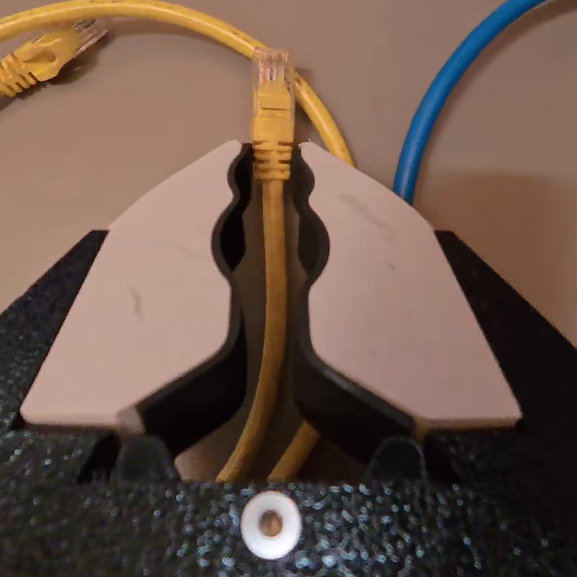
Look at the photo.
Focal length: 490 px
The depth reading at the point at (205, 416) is 7.6 cm.
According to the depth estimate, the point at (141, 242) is 9.0 cm from the camera.
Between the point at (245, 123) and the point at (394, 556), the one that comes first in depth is the point at (394, 556).
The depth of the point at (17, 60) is 14.4 cm.
